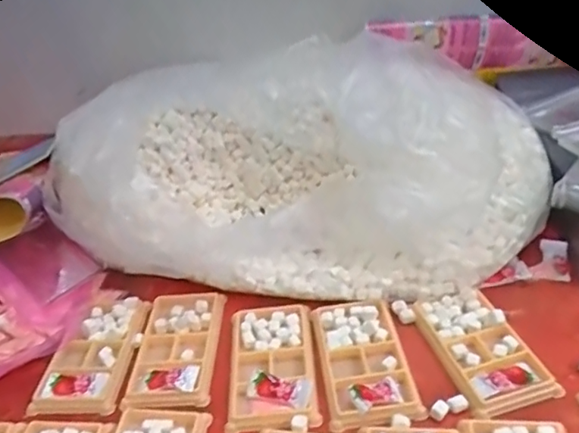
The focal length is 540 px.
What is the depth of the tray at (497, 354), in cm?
49.7
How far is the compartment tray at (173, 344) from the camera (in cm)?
53.7
